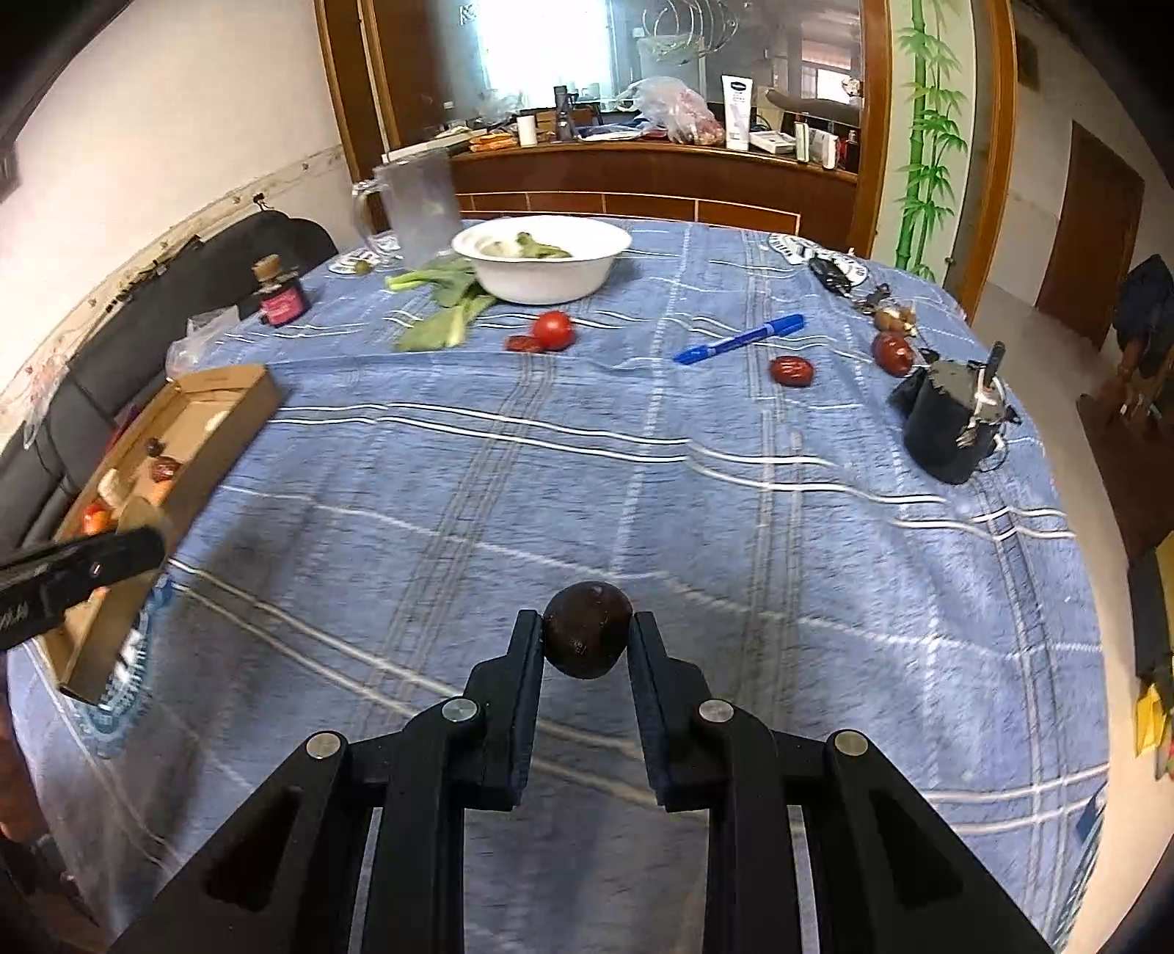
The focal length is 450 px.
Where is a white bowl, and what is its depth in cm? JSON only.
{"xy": [544, 283], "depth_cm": 32.4}
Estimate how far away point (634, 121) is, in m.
0.799
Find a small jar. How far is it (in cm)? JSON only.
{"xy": [279, 294], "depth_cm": 40.8}
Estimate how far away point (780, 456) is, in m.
0.227
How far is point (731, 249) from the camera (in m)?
0.417
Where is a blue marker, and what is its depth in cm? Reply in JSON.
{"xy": [738, 340], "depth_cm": 29.8}
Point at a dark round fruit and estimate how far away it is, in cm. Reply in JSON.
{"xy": [588, 628], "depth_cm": 11.7}
